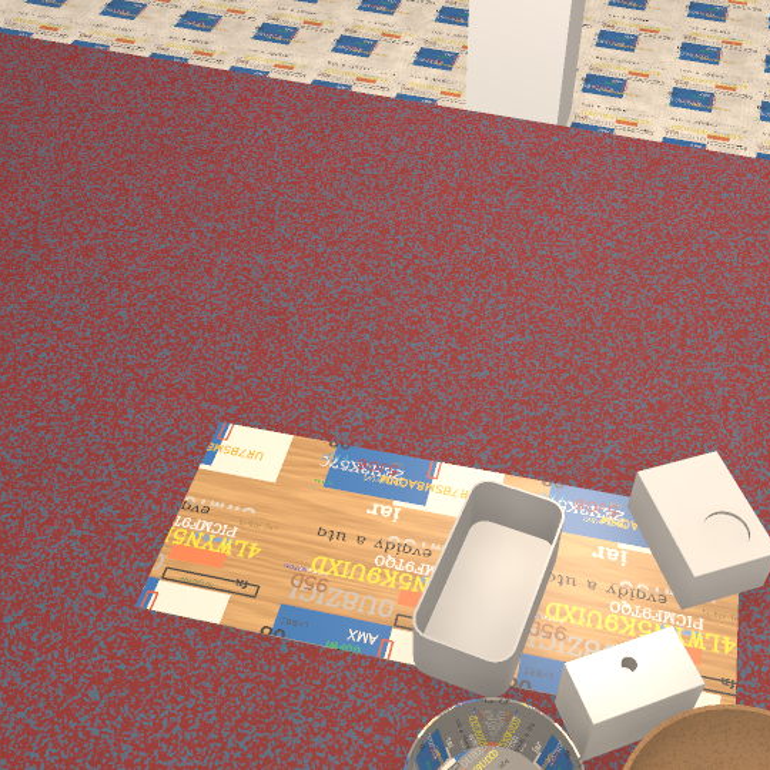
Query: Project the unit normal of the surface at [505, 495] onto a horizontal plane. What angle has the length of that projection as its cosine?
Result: 0°
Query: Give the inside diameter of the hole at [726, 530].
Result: 4 cm
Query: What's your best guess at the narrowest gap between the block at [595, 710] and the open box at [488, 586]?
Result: 4 cm
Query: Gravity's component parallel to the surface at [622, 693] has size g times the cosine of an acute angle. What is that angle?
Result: 90°
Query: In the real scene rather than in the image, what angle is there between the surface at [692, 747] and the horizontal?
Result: 47°
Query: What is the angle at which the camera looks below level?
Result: 49°
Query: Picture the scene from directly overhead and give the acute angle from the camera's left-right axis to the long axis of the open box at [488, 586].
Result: 66°
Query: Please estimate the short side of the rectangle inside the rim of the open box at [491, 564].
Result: 8 cm
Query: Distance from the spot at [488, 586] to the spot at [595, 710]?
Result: 17 cm
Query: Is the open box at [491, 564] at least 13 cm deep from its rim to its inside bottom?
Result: no
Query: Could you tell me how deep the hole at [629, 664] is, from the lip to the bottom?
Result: 2 cm
